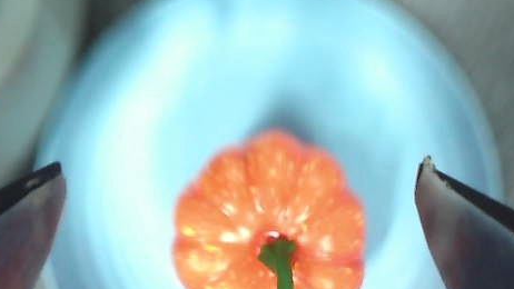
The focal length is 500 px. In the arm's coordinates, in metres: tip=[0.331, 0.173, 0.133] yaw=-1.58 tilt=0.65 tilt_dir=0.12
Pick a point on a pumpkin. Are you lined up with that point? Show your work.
Pumpkin: pixel (269, 231)
Going straight down, the gripper lands at: (256, 190)
Error right in the picture: about 0.005 m
Error up in the picture: about -0.015 m
Picture right, in the arm's axes = (cos(yaw), sin(yaw)) = (cos(-1.58), sin(-1.58)) = (-0.009, -1.000)
Picture up, in the arm's axes = (-sin(yaw), cos(yaw)) = (1.000, -0.009)
Move = error right * picture right + error up * picture up = 0.005 * (-0.009, -1.000) + (-0.015) * (1.000, -0.009) = (-0.015, -0.005) m
Goal = tip + move = (0.331, 0.173) + (-0.015, -0.005) = (0.316, 0.168) m
Length of the move = sqrt((-0.015)^2 + (-0.005)^2) = 0.016 m
Lined up (within 0.02 m)? 0.016 < 0.02, so yes
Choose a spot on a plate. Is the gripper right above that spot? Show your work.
Plate: pixel (245, 70)
Going straight down, the gripper lands at: (256, 190)
Error right in the picture: about -0.010 m
Error up in the picture: about 0.064 m
Picture right, in the arm's axes = (cos(yaw), sin(yaw)) = (cos(-1.58), sin(-1.58)) = (-0.009, -1.000)
Picture up, in the arm's axes = (-sin(yaw), cos(yaw)) = (1.000, -0.009)
Move = error right * picture right + error up * picture up = -0.010 * (-0.009, -1.000) + 0.064 * (1.000, -0.009) = (0.064, 0.009) m
Goal = tip + move = (0.331, 0.173) + (0.064, 0.009) = (0.395, 0.182) m
Length of the move = sqrt(0.064^2 + 0.009^2) = 0.065 m
Lined up (within 0.02 m)? 0.065 >= 0.02, so no
